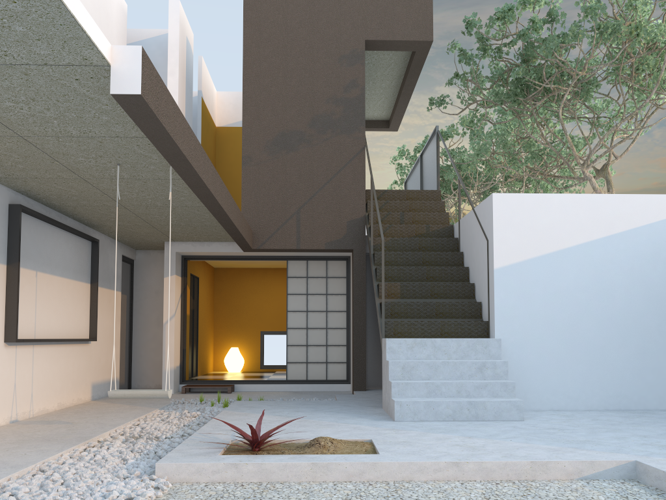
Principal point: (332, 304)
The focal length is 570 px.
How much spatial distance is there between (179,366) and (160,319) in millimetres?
965

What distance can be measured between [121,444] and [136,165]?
221 cm

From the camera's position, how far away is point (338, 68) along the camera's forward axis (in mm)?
8219

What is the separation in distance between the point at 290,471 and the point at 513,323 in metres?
3.38

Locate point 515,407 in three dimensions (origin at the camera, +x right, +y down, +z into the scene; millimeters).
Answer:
(1625, 921, 5115)

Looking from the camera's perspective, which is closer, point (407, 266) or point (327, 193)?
point (407, 266)

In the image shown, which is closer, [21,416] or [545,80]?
[21,416]

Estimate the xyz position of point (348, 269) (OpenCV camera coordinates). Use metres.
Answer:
(0.23, -0.53, 8.73)

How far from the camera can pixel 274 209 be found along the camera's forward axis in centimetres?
807

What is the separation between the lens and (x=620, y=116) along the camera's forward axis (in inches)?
375

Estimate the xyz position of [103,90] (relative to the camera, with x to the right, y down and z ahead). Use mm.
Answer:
(-1291, -1202, 3225)

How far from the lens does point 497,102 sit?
8.91 metres

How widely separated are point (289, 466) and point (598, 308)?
13.3ft

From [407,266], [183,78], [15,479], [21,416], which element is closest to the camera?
[15,479]

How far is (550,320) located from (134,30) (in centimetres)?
790

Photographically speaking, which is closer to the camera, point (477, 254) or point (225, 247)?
point (477, 254)

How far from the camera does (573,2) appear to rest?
19299 mm

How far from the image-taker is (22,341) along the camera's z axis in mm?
5379

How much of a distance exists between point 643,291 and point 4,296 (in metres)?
6.29

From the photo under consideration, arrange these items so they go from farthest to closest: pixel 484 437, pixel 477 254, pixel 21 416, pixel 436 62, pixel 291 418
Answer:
pixel 436 62 → pixel 477 254 → pixel 21 416 → pixel 291 418 → pixel 484 437

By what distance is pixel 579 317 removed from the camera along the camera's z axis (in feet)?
19.5

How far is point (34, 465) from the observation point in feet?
11.9

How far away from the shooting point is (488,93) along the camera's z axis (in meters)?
9.19
